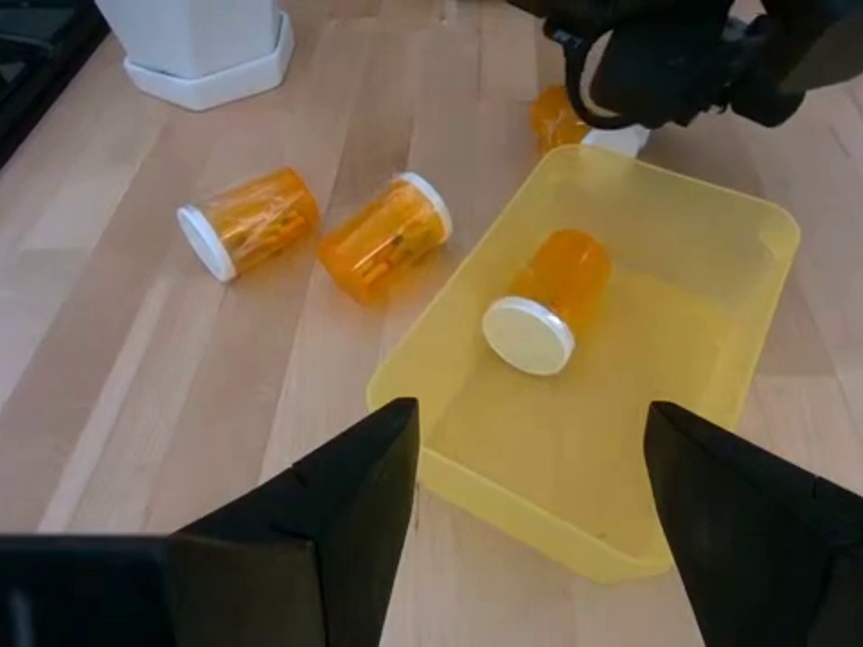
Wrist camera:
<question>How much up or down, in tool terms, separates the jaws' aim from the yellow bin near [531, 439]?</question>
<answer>3.5 inches down</answer>
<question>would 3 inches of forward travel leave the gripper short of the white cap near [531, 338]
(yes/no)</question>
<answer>yes</answer>
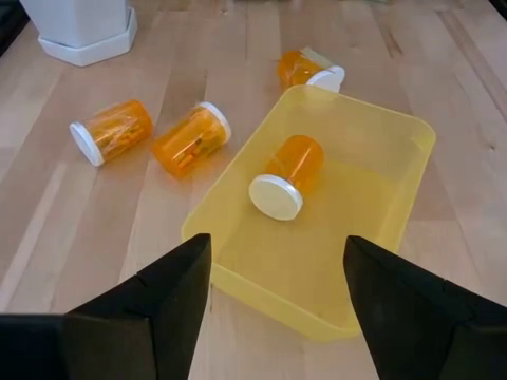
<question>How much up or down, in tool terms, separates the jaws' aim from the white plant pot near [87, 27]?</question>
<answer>4.1 inches up</answer>
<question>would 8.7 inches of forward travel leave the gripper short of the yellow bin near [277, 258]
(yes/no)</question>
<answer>no</answer>
